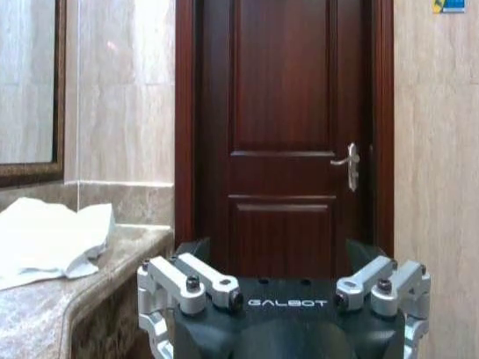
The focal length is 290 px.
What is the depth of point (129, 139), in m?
1.113
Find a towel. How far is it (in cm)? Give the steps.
Location: (41, 238)
Edge pixels: (37, 199), (50, 278)
Span in pixels = √((50 - 37)² + (278 - 199)²) = 80 px
Physical span ≈ 17.6 cm
Distance = focal length × physical span / span in pixels = 290 × 17.6 / 80 = 63.8 cm
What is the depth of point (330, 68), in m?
1.190
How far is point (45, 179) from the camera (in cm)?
93.4
